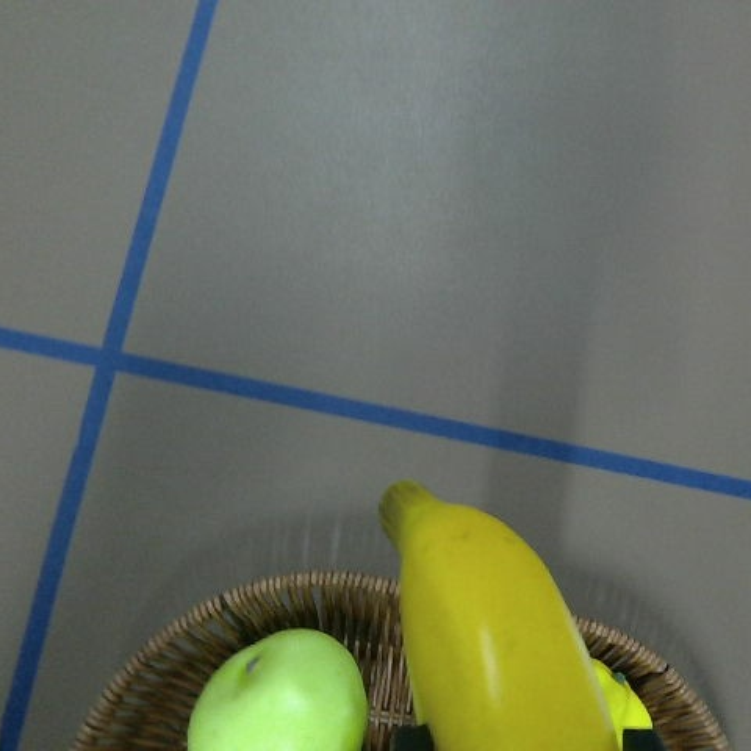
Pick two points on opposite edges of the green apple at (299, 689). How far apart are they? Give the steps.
True span ≈ 7.1 cm
Edge pixels: (204, 689), (365, 689)
Apparent span = 365 − 204 = 161 px
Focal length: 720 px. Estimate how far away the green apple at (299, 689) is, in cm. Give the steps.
Distance = focal length × true span / apparent span = 720 × 7.1 / 161 = 31.8 cm
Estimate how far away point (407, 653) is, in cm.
16.4
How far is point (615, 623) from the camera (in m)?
0.383
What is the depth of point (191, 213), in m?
0.388
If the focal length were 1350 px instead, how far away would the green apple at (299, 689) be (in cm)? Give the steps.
Distance = focal length × true span / apparent span = 1350 × 7.1 / 161 = 59.5 cm
